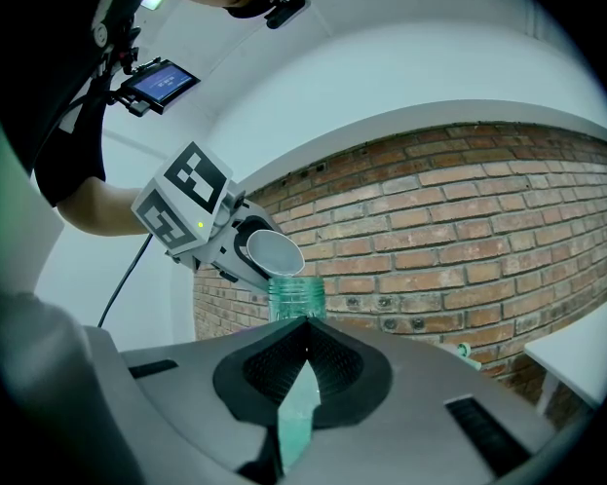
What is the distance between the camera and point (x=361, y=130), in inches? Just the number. 15.0
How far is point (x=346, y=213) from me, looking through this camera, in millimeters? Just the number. 470
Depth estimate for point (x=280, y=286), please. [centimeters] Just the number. 13.7
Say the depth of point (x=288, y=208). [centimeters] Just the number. 61.2
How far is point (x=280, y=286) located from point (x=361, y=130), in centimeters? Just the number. 50.9
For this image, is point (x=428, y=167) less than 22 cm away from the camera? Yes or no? No
